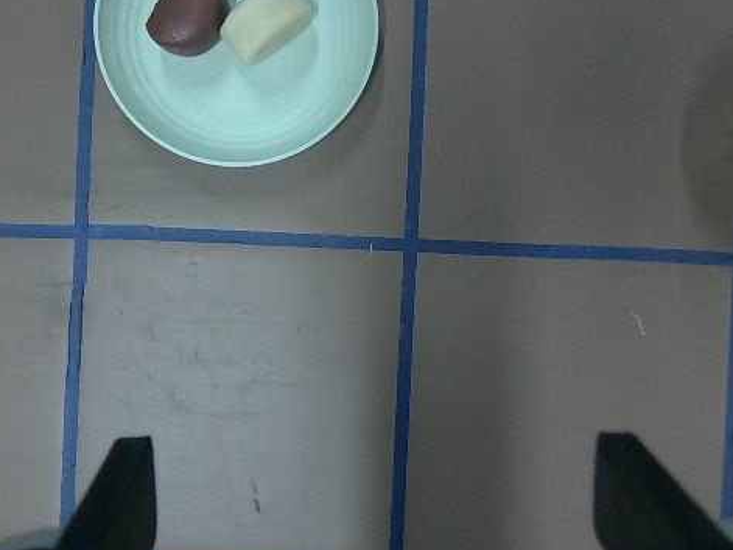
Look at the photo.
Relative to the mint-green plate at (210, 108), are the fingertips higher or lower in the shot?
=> The fingertips are lower in the shot.
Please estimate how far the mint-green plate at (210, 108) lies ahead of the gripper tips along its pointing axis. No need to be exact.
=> The mint-green plate at (210, 108): 38 cm.
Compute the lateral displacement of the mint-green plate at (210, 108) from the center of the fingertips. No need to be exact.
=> About 9 cm left.
